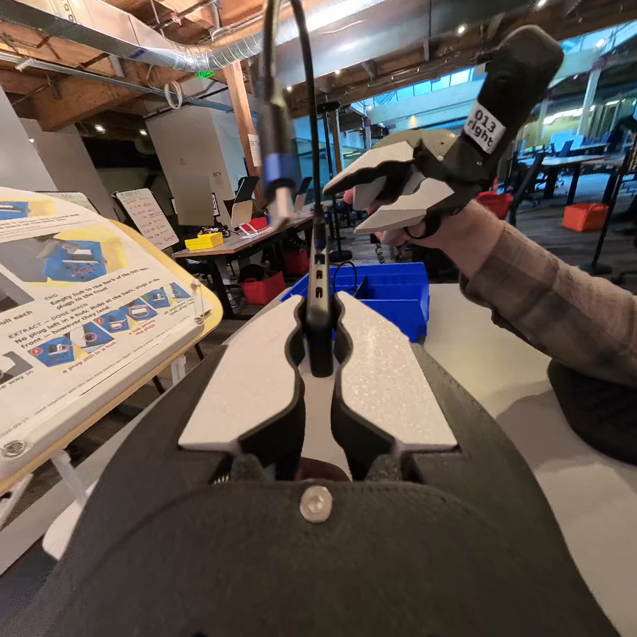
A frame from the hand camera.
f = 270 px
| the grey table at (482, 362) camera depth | 0.449 m |
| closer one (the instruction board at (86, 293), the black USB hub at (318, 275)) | the black USB hub |
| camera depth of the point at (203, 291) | 0.406 m |
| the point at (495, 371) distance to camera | 0.426 m |
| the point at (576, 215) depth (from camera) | 3.463 m |
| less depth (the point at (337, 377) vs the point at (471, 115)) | the point at (337, 377) |
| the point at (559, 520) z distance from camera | 0.247 m |
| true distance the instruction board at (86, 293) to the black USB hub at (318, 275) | 0.310 m |
